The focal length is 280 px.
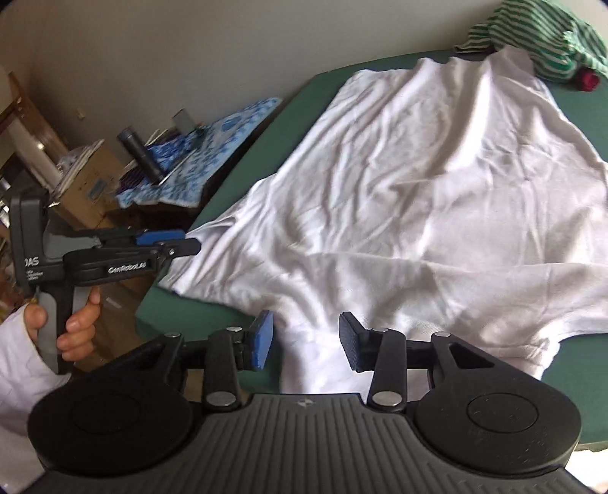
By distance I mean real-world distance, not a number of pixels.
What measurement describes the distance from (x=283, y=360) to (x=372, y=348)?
0.431 ft

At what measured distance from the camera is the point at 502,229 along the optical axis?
19.4 cm

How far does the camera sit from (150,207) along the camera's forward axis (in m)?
0.674

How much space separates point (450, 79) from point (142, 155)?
76.2 cm

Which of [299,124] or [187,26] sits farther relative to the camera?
[187,26]

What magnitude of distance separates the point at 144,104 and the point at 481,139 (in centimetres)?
125.8

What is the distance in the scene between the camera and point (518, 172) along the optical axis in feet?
0.718

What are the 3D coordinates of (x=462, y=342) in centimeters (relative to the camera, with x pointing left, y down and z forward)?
(-5.2, 3.2, 8.0)

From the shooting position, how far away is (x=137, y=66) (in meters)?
0.818

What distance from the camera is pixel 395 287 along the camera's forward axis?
20.7 cm

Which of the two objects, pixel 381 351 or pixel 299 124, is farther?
pixel 299 124

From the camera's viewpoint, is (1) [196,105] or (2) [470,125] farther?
(1) [196,105]

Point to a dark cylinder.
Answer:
(141, 156)

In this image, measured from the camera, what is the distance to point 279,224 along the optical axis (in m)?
0.327

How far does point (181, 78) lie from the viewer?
0.841 m

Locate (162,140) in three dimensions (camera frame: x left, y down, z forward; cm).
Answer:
(58.7, -44.0, 100.8)

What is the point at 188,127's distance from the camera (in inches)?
31.38

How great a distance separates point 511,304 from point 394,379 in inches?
5.85
